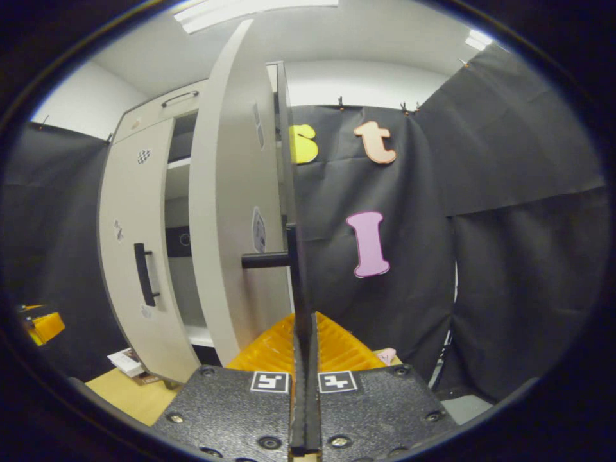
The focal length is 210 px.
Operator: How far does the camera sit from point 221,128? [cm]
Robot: Approximately 10.5 cm
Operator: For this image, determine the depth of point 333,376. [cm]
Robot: Approximately 6.1 cm
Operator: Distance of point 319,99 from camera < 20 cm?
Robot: Nope
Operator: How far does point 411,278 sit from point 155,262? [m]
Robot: Approximately 0.565 m
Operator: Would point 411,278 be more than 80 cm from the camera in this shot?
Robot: Nope
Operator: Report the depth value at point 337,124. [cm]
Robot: Approximately 47.5 cm
